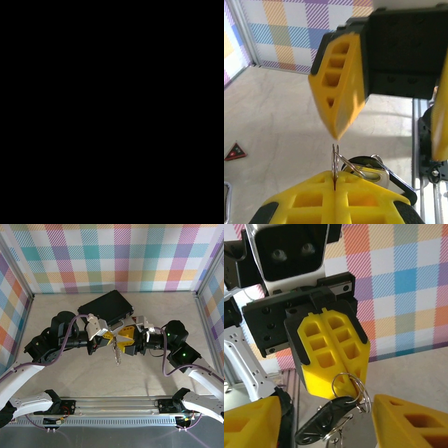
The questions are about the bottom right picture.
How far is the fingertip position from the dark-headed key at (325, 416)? Around 13 millimeters to the dark-headed key at (325, 416).
